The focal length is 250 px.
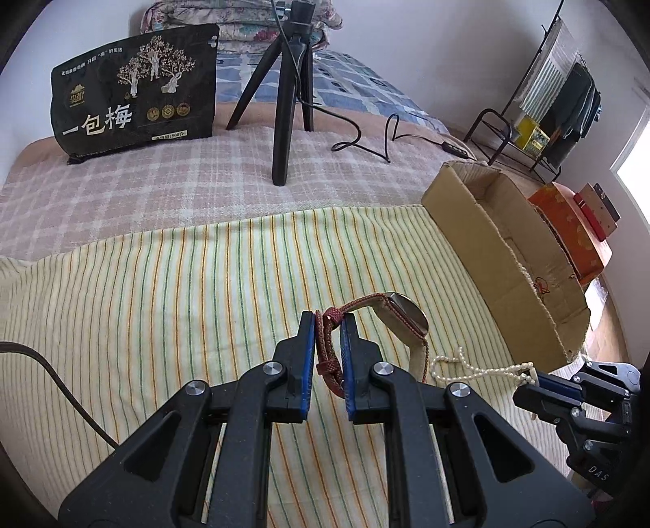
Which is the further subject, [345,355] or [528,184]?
[528,184]

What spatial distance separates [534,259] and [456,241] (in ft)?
0.567

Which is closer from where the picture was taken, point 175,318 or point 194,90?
point 175,318

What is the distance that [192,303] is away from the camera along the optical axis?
15.0 centimetres

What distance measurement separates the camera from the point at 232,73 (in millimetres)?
470

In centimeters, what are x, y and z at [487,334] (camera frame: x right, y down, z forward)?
(15.6, 7.5, 19.7)

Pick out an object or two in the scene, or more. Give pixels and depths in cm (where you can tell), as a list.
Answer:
- black snack bag (138,89)
- black tripod (289,102): 21.1 cm
- checked blanket (163,191): 19.6 cm
- wristwatch (400,321): 11.6 cm

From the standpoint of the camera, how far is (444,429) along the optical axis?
57mm

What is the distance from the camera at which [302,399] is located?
6.7 centimetres

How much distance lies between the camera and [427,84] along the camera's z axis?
4.421 ft

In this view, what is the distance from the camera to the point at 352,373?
0.077m

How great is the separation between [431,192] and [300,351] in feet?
0.796

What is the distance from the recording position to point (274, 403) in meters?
0.065

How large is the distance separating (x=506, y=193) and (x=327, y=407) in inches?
14.74

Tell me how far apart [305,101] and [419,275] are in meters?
0.248

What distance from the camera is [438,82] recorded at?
133.6 centimetres

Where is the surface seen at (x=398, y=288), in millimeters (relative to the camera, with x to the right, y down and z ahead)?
(60, 27, 203)

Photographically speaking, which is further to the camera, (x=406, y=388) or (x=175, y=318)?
(x=175, y=318)
